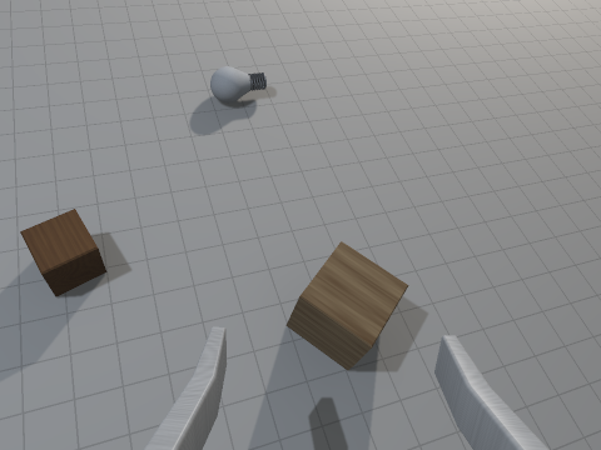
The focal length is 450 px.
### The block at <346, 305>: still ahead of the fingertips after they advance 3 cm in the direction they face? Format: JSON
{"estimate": true}

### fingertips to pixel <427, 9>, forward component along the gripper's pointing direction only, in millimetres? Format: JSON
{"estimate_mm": 360}

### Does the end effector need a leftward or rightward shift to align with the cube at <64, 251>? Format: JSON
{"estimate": "left"}

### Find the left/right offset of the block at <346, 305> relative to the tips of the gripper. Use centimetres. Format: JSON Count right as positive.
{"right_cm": 1.3}

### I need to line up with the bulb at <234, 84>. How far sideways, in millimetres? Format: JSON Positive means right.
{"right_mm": -50}

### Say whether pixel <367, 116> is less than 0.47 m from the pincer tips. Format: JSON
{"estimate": true}

